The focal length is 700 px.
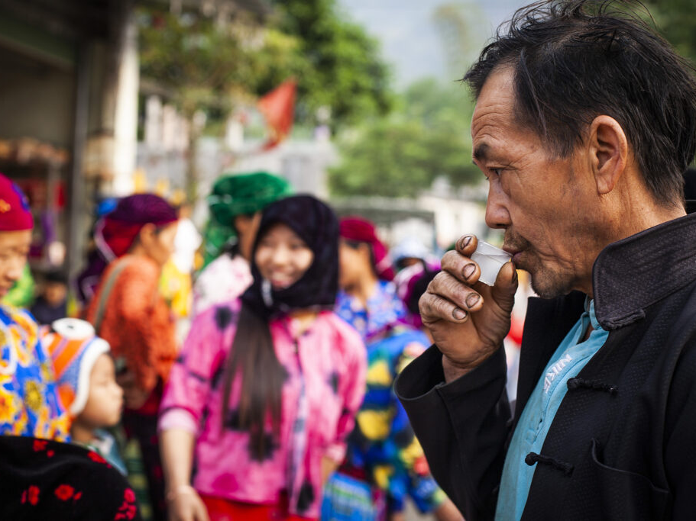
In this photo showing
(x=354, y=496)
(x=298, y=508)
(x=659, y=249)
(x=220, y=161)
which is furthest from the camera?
(x=220, y=161)

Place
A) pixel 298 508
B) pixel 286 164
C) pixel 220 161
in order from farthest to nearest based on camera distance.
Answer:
pixel 286 164 → pixel 220 161 → pixel 298 508

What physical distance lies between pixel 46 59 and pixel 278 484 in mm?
7182

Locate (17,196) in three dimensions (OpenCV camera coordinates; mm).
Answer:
(-1181, -230, 2511)

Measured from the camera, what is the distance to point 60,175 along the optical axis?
8963 mm

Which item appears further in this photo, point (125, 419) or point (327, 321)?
point (125, 419)

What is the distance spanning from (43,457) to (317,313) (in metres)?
1.46

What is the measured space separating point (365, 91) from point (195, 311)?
20.5 meters

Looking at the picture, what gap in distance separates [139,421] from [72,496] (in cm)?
207

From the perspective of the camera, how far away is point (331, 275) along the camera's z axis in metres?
3.05

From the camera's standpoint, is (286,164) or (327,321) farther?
(286,164)

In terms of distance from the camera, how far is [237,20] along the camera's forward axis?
922 centimetres

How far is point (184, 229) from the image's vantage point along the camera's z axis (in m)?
6.21

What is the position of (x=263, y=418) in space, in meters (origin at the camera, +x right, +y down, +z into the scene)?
(-0.32, 0.60, 2.67)

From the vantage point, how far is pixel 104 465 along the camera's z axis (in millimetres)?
1777

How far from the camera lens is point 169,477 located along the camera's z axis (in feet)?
8.17

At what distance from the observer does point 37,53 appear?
7.93 metres

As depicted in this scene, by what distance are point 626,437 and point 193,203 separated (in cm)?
1216

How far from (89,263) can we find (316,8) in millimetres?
19641

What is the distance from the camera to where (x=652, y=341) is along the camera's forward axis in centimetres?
115

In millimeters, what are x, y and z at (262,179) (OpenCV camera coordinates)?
(-524, -496, 4291)

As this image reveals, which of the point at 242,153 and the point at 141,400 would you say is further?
the point at 242,153

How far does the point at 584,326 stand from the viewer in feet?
4.73
